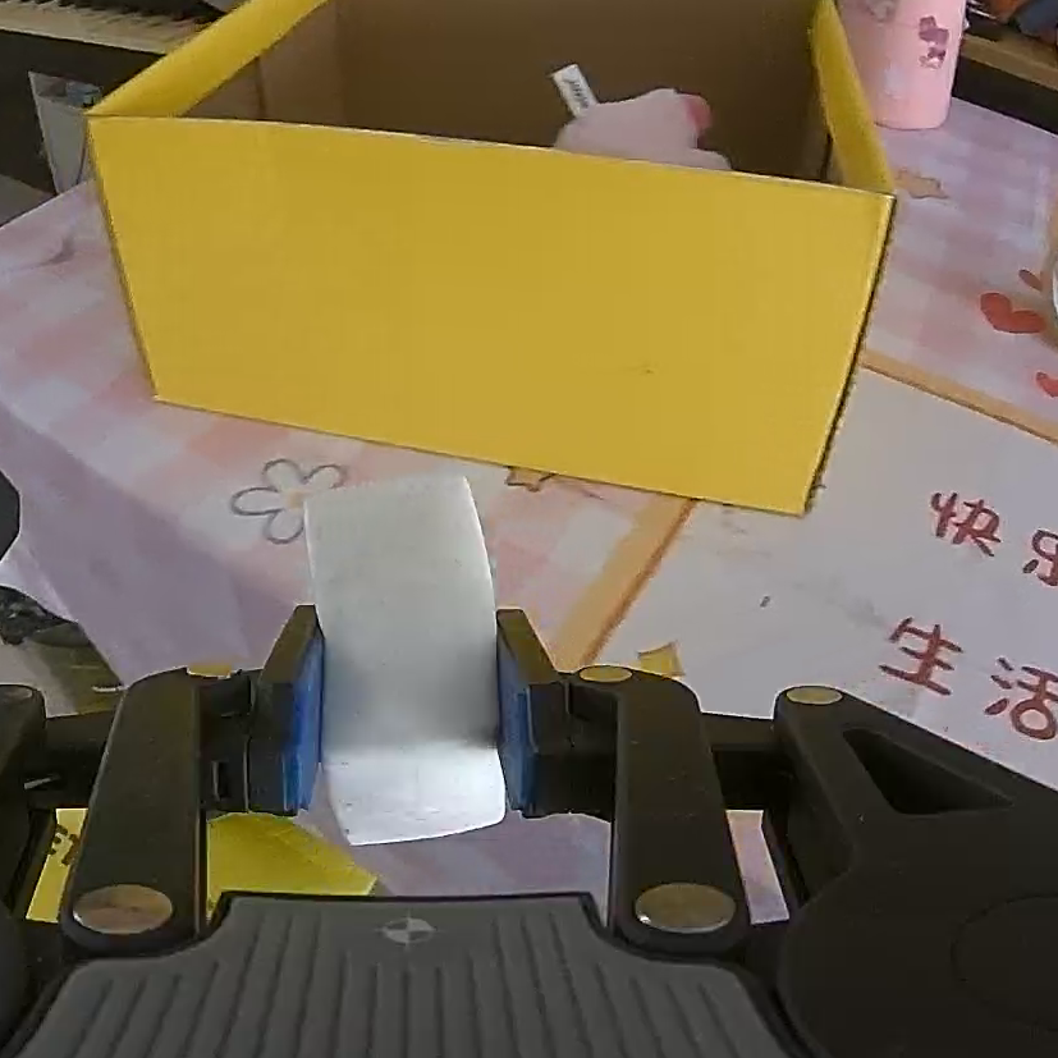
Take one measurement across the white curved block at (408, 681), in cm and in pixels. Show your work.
Actual size ≈ 5.2 cm
Endpoints: (393, 479), (421, 841)
Apparent size = √((421 - 393)² + (841 - 479)²) = 363 px
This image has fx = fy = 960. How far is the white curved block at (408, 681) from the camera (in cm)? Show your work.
Depth = focal length × actual size / apparent size = 960 × 5.2 / 363 = 13.8 cm
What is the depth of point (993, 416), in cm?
32.7
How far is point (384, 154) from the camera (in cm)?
25.8
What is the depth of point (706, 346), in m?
0.265
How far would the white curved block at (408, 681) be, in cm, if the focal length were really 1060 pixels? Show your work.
Depth = focal length × actual size / apparent size = 1060 × 5.2 / 363 = 15.2 cm
